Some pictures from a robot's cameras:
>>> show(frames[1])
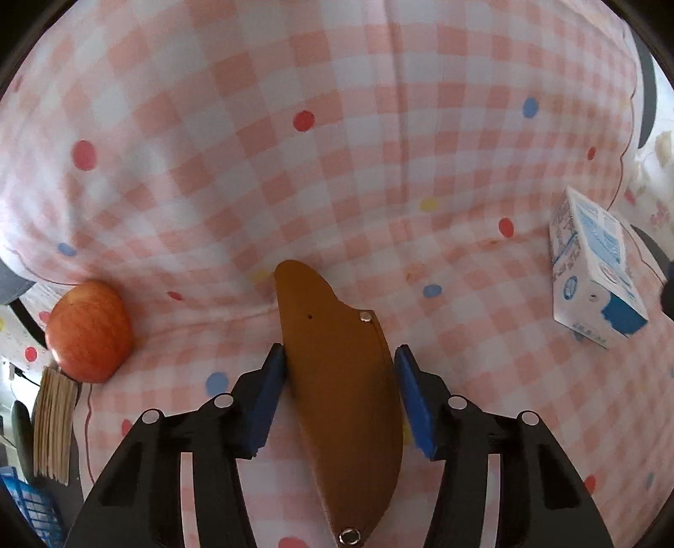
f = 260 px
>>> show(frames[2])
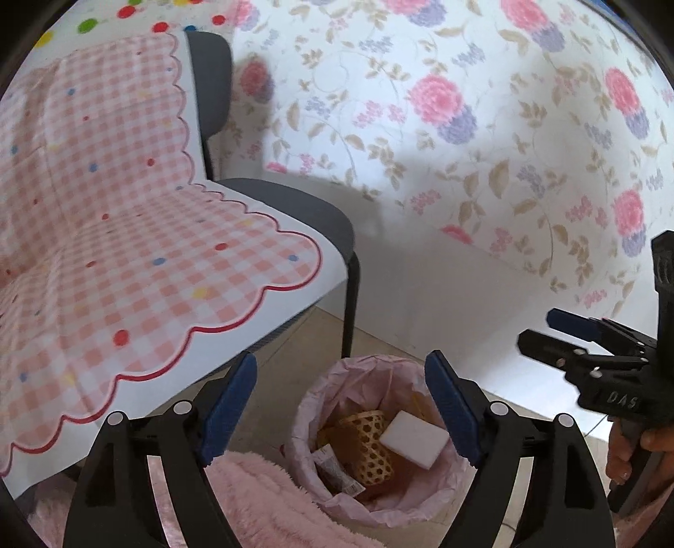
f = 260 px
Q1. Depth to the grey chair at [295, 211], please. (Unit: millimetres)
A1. 337 millimeters

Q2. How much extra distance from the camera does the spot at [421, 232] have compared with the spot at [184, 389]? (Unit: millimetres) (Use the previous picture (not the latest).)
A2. 43 millimeters

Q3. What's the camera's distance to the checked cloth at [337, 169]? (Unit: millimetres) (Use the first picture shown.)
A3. 109 millimeters

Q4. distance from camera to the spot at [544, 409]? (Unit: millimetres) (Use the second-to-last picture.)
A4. 84 millimeters

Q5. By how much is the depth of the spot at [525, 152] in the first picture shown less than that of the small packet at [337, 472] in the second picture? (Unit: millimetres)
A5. 226 millimeters

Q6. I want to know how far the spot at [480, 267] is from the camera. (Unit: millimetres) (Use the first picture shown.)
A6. 141 millimeters

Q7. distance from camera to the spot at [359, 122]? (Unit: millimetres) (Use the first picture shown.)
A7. 94 millimeters

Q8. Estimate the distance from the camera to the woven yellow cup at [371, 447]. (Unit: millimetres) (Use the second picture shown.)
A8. 370 millimeters

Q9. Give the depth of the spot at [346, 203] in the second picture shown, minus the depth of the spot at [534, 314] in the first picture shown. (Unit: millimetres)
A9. 494 millimeters

